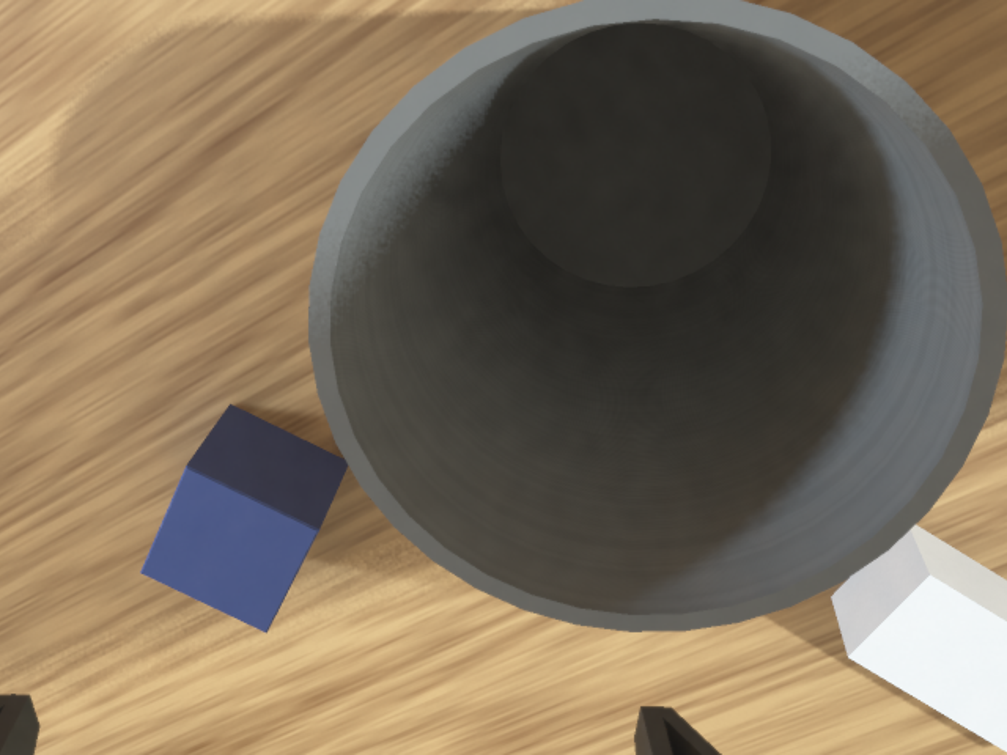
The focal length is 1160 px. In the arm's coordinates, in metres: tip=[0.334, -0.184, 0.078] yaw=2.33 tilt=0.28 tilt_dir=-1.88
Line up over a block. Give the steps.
Block: at (973, 647)
Going straight down, the gripper lands at: (402, 515)
Gap right in the image ≈ 0.113 m
Gap up in the image ≈ -0.073 m
Image right, in the arm's axes = (cos(yaw), sin(yaw)) = (cos(2.33), sin(2.33)) = (-0.688, 0.725)
Image up, in the arm's axes = (-sin(yaw), cos(yaw)) = (-0.725, -0.688)
Move = gap right · image right + gap up · image up = 0.113 · (-0.688, 0.725) + (-0.073) · (-0.725, -0.688) = (-0.025, 0.132) m
New position = tip + move = (0.334, -0.184) + (-0.025, 0.132) = (0.309, -0.052) m
Distance to move = √((-0.025)² + 0.132²) = 0.134 m
Lined up before moving (within 0.02 m)? 0.134 ≥ 0.02, so no
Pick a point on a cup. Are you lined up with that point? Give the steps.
Cup: at (658, 313)
Going straight down, the gripper lands at: (402, 515)
Gap right in the image ≈ 0.038 m
Gap up in the image ≈ 0.000 m
Image right, in the arm's axes = (cos(yaw), sin(yaw)) = (cos(2.33), sin(2.33)) = (-0.688, 0.725)
Image up, in the arm's axes = (-sin(yaw), cos(yaw)) = (-0.725, -0.688)
Move = gap right · image right + gap up · image up = 0.038 · (-0.688, 0.725) + 0.000 · (-0.725, -0.688) = (-0.026, 0.028) m
New position = tip + move = (0.334, -0.184) + (-0.026, 0.028) = (0.308, -0.156) m
Distance to move = √((-0.026)² + 0.028²) = 0.038 m
Lined up (within 0.02 m)? 0.038 ≥ 0.02, so no
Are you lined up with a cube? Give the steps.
Cube: at (244, 518)
Going straight down, the gripper lands at: (402, 515)
Gap right in the image ≈ -0.049 m
Gap up in the image ≈ -0.050 m
Image right, in the arm's axes = (cos(yaw), sin(yaw)) = (cos(2.33), sin(2.33)) = (-0.688, 0.725)
Image up, in the arm's axes = (-sin(yaw), cos(yaw)) = (-0.725, -0.688)
Move = gap right · image right + gap up · image up = -0.049 · (-0.688, 0.725) + (-0.050) · (-0.725, -0.688) = (0.070, -0.001) m
New position = tip + move = (0.334, -0.184) + (0.070, -0.001) = (0.404, -0.185) m
Distance to move = √(0.070² + (-0.001)²) = 0.070 m
Lined up (within 0.02 m)? 0.070 ≥ 0.02, so no
